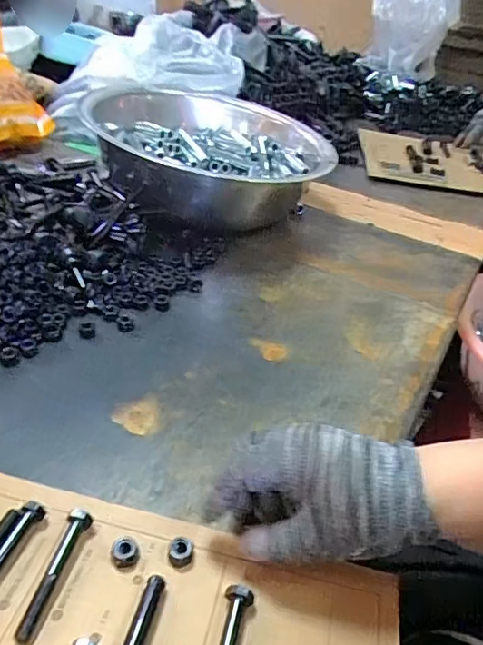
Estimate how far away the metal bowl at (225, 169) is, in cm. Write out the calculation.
Edge pixels: (79, 103), (335, 168)
Physical size: about 39.2 cm
Apparent size = sqrt((335 - 79)^2 + (168 - 103)^2) = 264 px
Focal length: about 520 px
Depth = focal length * physical size / apparent size = 520 * 39.2 / 264 = 77.2 cm
